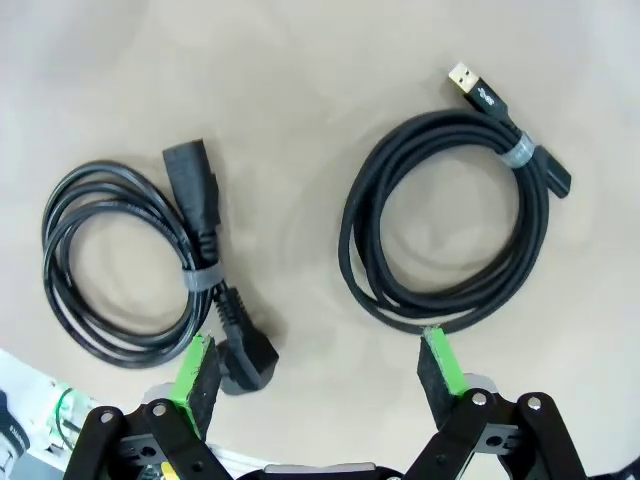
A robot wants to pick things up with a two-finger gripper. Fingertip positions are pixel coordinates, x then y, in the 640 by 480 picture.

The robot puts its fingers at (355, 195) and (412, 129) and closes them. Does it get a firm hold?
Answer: No

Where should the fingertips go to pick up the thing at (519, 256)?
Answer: [[347, 136], [416, 188]]

